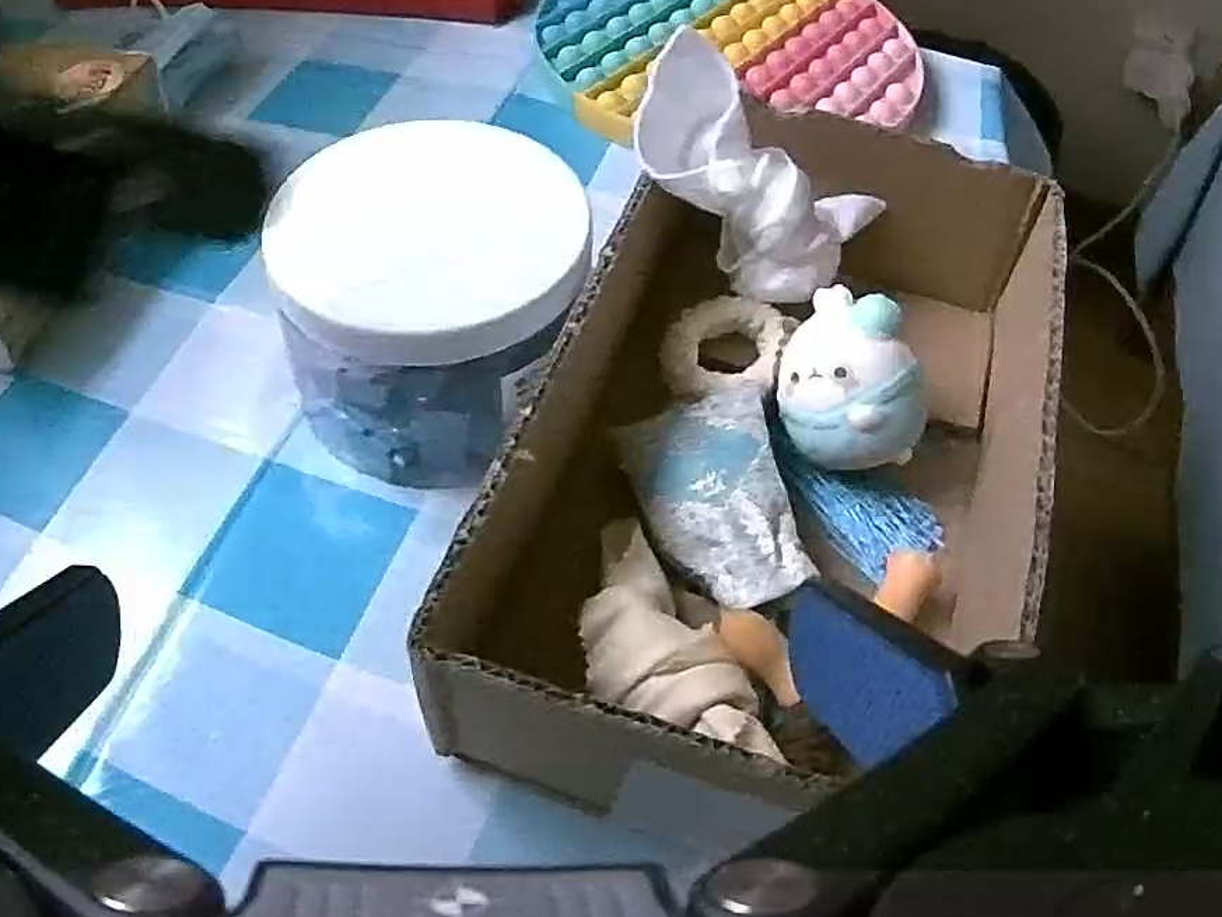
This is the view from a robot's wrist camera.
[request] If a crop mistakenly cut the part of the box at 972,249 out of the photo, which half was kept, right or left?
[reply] left
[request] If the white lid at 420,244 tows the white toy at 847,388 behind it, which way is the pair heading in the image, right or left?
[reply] left
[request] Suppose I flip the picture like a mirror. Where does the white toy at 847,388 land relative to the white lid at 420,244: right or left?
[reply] left
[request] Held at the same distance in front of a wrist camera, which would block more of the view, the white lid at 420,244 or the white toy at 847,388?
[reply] the white lid
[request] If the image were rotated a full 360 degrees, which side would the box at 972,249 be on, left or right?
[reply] right
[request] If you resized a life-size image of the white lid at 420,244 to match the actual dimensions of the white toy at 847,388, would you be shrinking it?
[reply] yes
